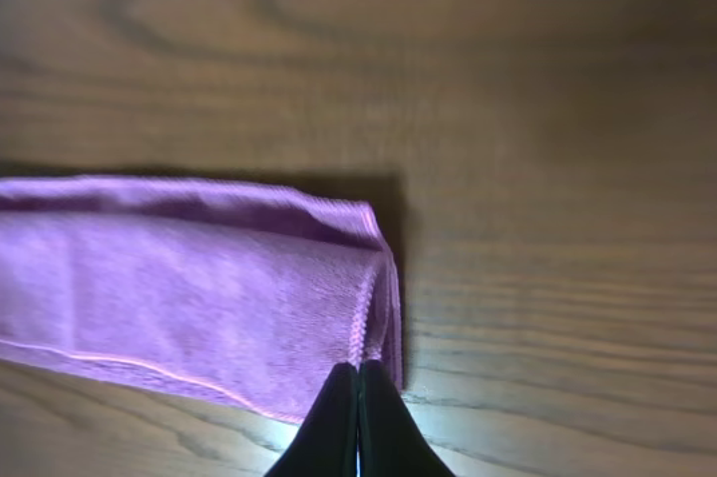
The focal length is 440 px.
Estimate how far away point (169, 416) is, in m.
0.25
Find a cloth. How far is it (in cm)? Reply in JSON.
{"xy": [199, 289], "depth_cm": 20.6}
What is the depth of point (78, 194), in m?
0.24
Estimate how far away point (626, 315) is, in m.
0.17
